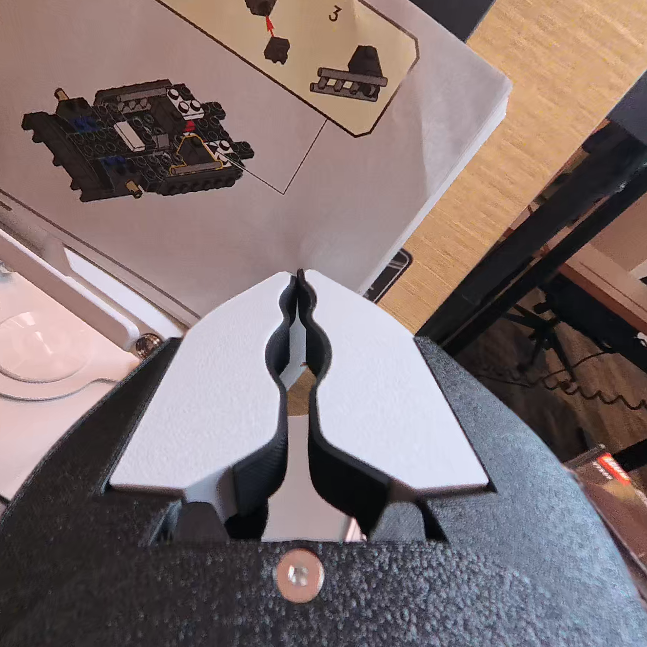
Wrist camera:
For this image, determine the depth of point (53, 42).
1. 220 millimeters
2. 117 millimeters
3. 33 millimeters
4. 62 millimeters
2

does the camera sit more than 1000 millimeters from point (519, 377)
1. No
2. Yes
2

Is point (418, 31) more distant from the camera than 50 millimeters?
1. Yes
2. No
1

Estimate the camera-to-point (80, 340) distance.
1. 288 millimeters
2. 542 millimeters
1

